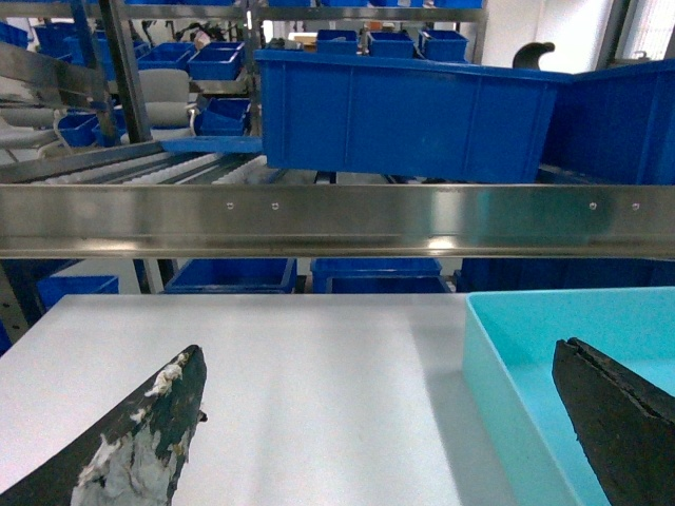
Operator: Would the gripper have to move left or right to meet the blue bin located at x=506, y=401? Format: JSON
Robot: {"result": "right"}
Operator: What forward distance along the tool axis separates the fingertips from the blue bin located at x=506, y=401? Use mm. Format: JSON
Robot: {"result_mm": 169}
